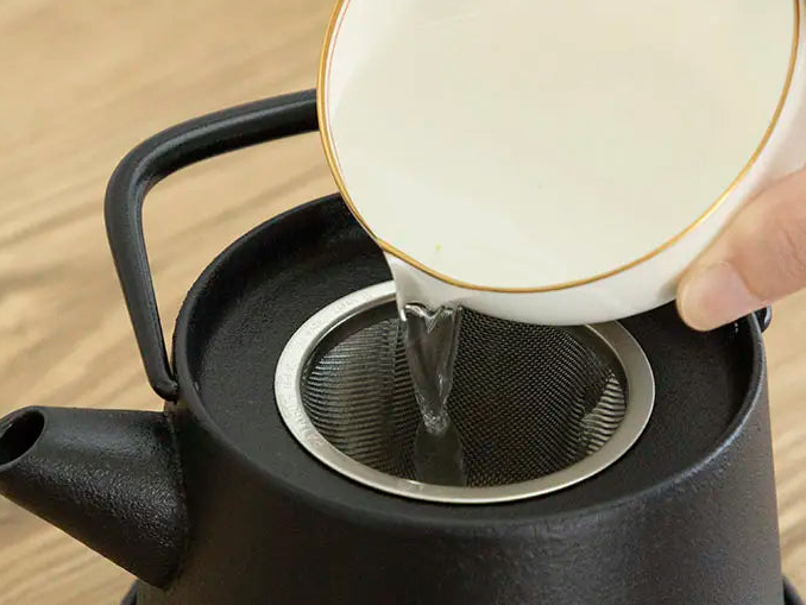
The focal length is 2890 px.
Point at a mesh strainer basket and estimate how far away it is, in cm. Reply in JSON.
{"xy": [491, 402], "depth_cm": 62.2}
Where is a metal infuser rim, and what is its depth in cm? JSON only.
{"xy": [409, 486], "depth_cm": 54.6}
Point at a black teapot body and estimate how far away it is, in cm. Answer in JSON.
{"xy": [413, 593], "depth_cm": 52.5}
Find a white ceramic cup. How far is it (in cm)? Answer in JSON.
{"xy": [567, 75], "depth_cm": 55.6}
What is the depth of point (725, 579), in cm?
55.2
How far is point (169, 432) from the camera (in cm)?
56.7
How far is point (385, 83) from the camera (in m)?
0.561
